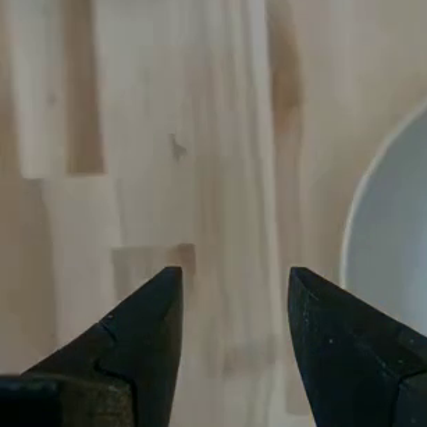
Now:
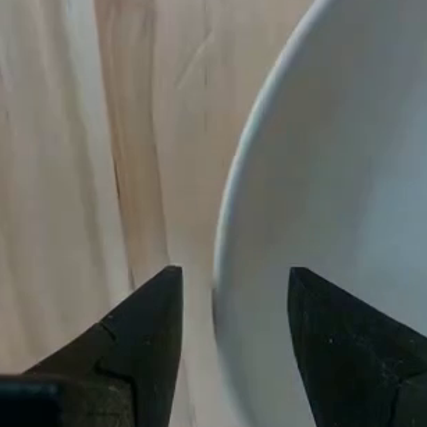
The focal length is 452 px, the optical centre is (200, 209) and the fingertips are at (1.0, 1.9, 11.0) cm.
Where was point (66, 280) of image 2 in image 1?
[247, 279]
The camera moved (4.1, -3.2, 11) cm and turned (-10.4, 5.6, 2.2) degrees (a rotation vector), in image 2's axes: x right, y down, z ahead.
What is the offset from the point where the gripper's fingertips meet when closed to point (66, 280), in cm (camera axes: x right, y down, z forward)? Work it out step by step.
Same point in image 1: (247, 279)
Lens distortion: small
Without the rotation = (247, 279) rotated by (10.4, -5.6, -2.2) degrees = (203, 195)
Disparity in x = 203 − 66 = 137 px
Pixels from centre = 203 − 200 = 3 px
Depth = (focal length × move right − pixels from centre × move ahead) ÷ disparity = (452 × 4.1 − 3 × 11) ÷ 137 = (1853.2 − 33) ÷ 137 = 1820.2 ÷ 137 = 13.3 cm
Right of the camera = (x − centre x) × depth ÷ focal length = (66 − 200) × 13.3 ÷ 452 = -3.9 cm
Down from the camera = (y − centre y) × depth ÷ focal length = (280 − 209) × 13.3 ÷ 452 = 2.1 cm
Offset = (right, down, depth) − fingertips = (-3.9, 2.1, 13.3) − (1.0, 1.9, 11.0) = (-4.9, 0.2, 2.3) cm
Between the fingers? no
